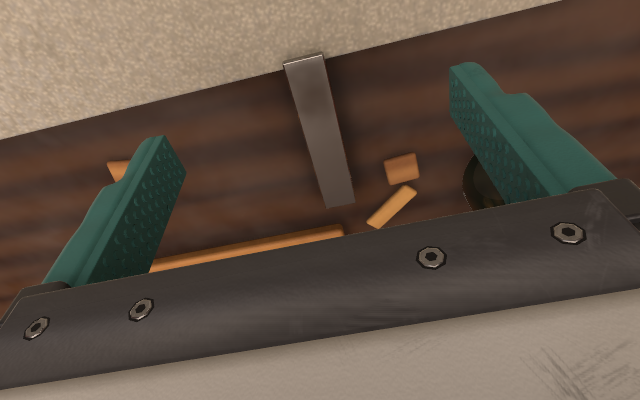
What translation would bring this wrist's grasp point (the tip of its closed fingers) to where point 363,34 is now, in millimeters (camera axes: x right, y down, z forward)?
(25, -46, 24)

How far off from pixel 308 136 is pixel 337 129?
0.052ft

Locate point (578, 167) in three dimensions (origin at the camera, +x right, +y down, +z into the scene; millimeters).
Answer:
(58, -7, 84)

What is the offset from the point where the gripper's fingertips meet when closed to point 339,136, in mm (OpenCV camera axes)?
(16, -4, 53)

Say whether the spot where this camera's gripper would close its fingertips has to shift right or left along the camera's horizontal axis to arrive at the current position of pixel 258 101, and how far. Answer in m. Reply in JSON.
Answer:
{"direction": "left", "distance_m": 0.028}

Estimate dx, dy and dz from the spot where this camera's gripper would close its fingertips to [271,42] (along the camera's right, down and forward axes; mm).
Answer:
(-17, -43, 24)

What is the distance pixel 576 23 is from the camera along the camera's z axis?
0.184m

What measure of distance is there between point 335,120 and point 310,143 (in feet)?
0.062

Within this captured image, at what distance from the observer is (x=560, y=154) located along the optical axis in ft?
0.290

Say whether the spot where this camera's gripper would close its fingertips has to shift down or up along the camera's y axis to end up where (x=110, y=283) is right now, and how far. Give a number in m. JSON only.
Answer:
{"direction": "down", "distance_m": 0.046}

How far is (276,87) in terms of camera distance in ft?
0.654

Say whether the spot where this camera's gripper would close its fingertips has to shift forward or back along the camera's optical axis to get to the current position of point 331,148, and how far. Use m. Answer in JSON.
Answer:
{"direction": "forward", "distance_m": 0.058}

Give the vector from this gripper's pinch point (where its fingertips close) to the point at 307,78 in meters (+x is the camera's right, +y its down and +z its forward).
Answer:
(-0.001, -0.028, 0.032)

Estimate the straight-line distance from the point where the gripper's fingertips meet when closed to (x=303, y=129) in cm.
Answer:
5.0

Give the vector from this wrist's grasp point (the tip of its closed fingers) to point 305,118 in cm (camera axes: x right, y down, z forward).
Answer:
(-0.2, -1.2, 4.6)

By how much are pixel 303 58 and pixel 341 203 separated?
0.092 metres

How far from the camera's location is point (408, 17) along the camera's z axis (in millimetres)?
169

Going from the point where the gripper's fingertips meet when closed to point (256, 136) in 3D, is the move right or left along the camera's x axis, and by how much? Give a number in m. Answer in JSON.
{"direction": "left", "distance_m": 0.031}

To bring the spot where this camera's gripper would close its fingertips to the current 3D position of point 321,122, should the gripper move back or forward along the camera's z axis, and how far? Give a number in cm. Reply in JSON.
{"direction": "forward", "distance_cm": 4.8}

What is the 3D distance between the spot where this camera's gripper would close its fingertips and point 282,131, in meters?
0.069
